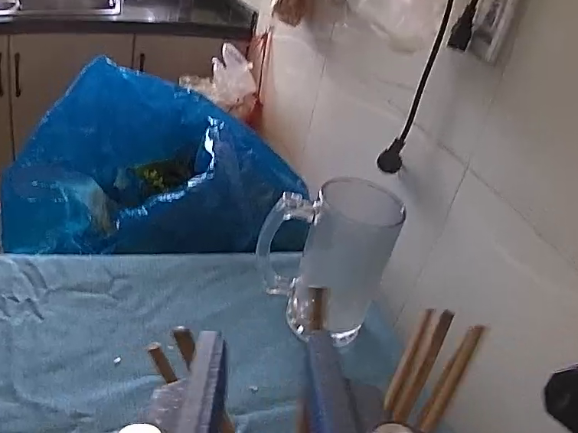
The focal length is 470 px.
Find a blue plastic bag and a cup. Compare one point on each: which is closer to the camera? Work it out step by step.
Blue plastic bag: pixel (133, 166), depth ≈ 75.3 cm
Cup: pixel (354, 218), depth ≈ 41.6 cm
Comparison: 41.6 < 75.3
Closer to the camera: cup
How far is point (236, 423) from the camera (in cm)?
36.6
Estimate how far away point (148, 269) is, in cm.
49.7
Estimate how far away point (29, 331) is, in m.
0.392
